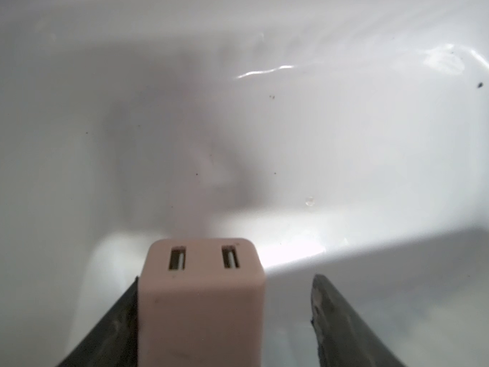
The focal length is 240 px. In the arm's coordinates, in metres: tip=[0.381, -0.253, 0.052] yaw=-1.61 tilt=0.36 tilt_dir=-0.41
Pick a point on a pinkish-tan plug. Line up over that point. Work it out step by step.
Pinkish-tan plug: pixel (202, 280)
Where the gripper would land: (216, 254)
Offset right in the picture ≈ -0.010 m
Offset up in the picture ≈ 0.022 m, ignoring height (the point only appears below the landing spot because of the viewpoint)
Picture right, in the arm's axes = (cos(yaw), sin(yaw)) = (cos(-1.61), sin(-1.61)) = (-0.039, -0.999)
Picture up, in the arm's axes = (-sin(yaw), cos(yaw)) = (0.999, -0.039)
Move = offset right · picture right + offset up · picture up = -0.010 · (-0.039, -0.999) + 0.022 · (0.999, -0.039) = (0.022, 0.009) m
New position = tip + move = (0.381, -0.253) + (0.022, 0.009) = (0.403, -0.244) m
Distance to move = √(0.022² + 0.009²) = 0.024 m
Lined up to begin with (within 0.02 m)? 0.024 ≥ 0.02, so no
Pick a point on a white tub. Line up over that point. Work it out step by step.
White tub: pixel (324, 105)
Where the gripper would land: (216, 254)
Offset right in the picture ≈ 0.053 m
Offset up in the picture ≈ 0.072 m
Picture right, in the arm's axes = (cos(yaw), sin(yaw)) = (cos(-1.61), sin(-1.61)) = (-0.039, -0.999)
Picture up, in the arm's axes = (-sin(yaw), cos(yaw)) = (0.999, -0.039)
Move = offset right · picture right + offset up · picture up = 0.053 · (-0.039, -0.999) + 0.072 · (0.999, -0.039) = (0.070, -0.056) m
New position = tip + move = (0.381, -0.253) + (0.070, -0.056) = (0.451, -0.309) m
Distance to move = √(0.070² + (-0.056)²) = 0.090 m
Lined up to begin with (within 0.02 m)? 0.090 ≥ 0.02, so no
